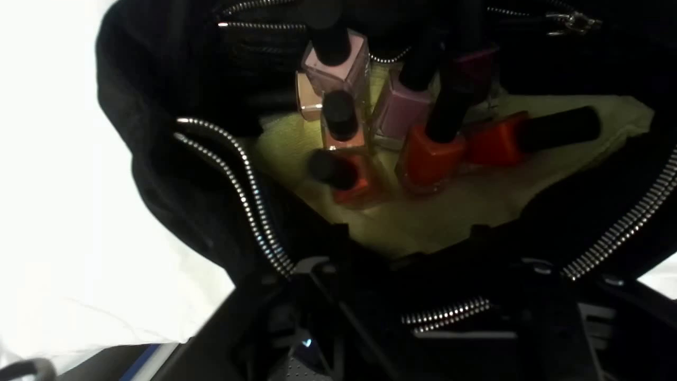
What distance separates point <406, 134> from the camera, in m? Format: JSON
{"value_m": 0.238}
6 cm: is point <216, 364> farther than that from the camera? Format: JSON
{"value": true}
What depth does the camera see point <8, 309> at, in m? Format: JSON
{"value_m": 0.439}
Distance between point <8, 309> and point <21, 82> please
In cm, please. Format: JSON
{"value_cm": 28.4}
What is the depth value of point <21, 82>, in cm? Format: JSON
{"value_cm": 30.8}
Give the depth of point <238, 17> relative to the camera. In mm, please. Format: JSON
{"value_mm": 201}
